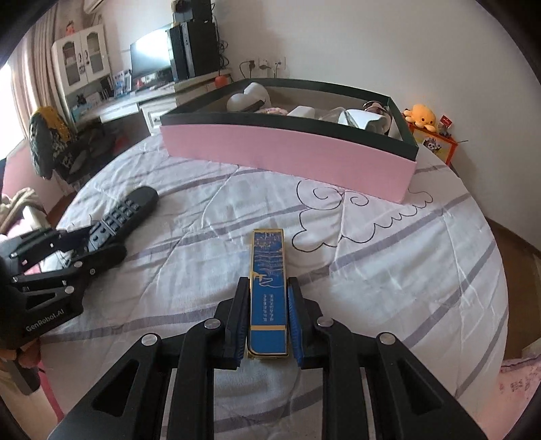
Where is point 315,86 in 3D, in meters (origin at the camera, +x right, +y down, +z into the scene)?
(0.088, -0.258, 0.299)

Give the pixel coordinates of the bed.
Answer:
(389, 257)

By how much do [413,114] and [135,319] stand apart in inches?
48.62

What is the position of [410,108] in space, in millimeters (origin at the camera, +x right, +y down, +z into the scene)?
(830, -708, 827)

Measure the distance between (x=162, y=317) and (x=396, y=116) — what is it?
1.048 feet

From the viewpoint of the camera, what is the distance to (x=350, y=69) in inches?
32.46

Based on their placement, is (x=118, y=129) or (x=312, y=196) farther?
(x=118, y=129)

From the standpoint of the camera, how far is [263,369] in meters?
0.088

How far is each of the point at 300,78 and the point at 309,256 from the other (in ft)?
4.118

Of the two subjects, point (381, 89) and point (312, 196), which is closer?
point (312, 196)

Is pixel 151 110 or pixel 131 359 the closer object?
pixel 131 359

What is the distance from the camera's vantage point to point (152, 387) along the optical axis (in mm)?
44

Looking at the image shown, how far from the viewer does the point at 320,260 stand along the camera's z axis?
5.07 inches

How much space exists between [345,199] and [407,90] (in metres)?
1.207

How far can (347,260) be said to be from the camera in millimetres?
127

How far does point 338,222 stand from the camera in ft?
0.490

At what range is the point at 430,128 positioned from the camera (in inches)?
27.60

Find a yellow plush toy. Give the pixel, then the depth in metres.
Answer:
(421, 117), 0.703 metres

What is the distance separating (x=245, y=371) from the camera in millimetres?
87
